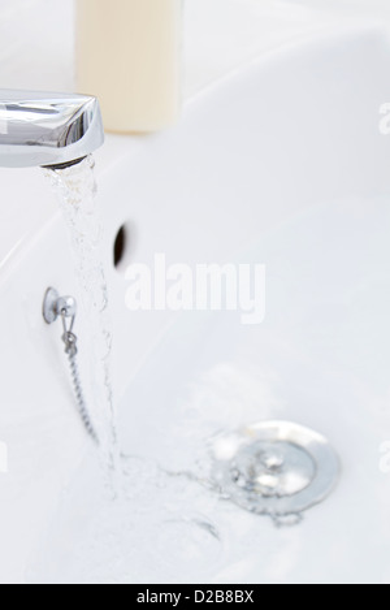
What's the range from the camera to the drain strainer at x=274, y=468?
31.7 inches
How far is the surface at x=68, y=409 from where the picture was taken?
29.7 inches
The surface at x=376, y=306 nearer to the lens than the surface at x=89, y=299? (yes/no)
No
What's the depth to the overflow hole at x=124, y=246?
32.7 inches
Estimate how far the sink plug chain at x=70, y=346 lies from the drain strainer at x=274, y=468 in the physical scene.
5.6 inches
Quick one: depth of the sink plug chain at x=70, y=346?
29.1 inches
